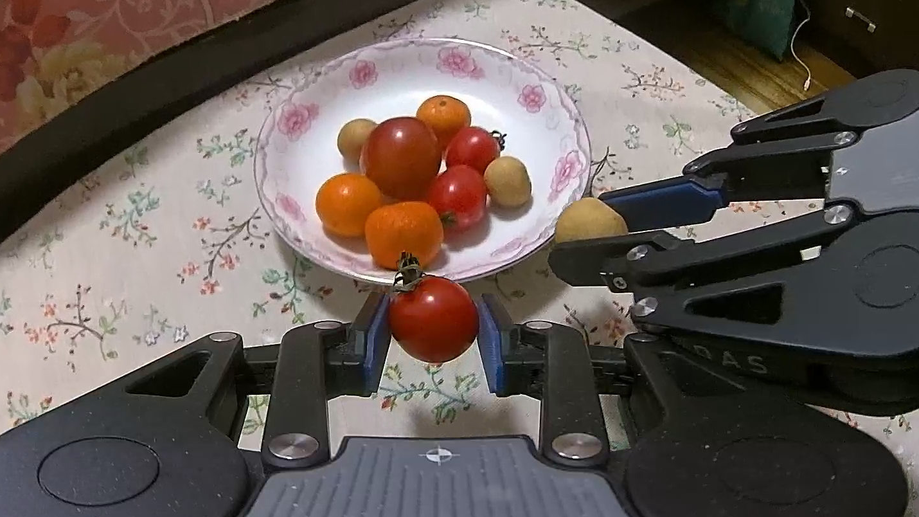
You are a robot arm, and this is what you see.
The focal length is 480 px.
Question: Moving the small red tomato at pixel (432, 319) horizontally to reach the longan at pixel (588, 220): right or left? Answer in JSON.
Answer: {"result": "right"}

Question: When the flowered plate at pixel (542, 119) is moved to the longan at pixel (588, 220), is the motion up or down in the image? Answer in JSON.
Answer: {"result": "down"}

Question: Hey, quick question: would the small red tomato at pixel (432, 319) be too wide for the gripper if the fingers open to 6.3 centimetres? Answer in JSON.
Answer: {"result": false}

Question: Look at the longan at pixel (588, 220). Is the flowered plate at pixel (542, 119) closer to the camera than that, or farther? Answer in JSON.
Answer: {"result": "farther"}

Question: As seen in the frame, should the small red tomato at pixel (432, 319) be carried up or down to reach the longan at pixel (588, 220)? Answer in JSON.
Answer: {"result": "up"}

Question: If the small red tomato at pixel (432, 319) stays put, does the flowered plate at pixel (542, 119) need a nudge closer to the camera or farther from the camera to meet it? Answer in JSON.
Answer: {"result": "closer"}

